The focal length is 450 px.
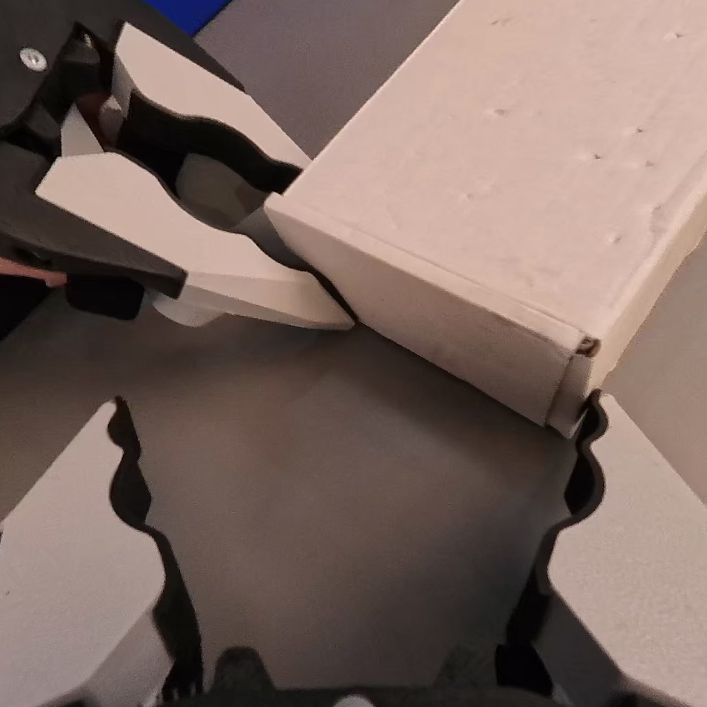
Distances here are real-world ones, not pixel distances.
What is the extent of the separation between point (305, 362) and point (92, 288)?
77 millimetres

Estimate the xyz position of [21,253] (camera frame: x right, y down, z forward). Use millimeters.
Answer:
(-88, -25, 125)

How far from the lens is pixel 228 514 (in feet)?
0.518

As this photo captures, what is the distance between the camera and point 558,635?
0.199 feet

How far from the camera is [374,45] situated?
0.274 m

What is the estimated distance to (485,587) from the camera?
126 mm

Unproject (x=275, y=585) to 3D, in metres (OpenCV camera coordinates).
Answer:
(-0.026, 0.079, 0.141)

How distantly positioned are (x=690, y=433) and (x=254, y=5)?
35.8 cm

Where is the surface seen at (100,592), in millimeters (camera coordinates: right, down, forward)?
(-39, 37, 65)

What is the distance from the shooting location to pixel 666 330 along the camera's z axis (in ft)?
0.499

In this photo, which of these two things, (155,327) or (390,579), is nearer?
(390,579)

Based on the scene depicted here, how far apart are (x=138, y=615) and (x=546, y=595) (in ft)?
0.200

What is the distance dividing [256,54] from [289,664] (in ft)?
1.073

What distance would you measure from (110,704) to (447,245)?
11.9 centimetres

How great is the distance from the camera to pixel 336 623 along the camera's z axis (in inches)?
5.14

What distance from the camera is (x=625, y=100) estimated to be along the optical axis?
0.440 feet

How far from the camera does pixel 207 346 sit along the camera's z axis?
19.9 centimetres

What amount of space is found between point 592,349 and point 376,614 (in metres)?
0.098

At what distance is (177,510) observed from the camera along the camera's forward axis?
0.164 metres
